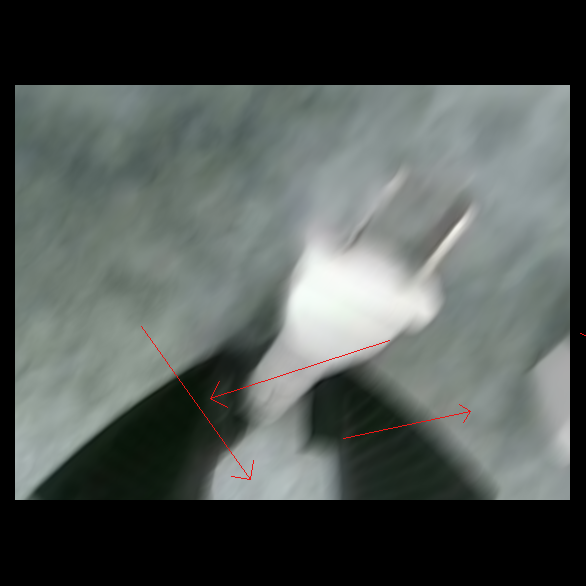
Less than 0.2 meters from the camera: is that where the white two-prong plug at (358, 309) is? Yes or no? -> Yes.
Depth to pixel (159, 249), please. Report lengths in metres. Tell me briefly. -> The camera is 0.104 meters from pixel (159, 249).
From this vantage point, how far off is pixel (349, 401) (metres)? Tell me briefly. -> About 0.111 meters.
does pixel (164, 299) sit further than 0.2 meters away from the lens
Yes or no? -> No.
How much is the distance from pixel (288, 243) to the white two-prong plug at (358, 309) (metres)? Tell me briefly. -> Roughly 0.019 meters.
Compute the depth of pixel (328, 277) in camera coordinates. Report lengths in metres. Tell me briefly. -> Looks like 0.088 meters.
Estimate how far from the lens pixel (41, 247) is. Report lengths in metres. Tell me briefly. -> Around 0.104 meters.
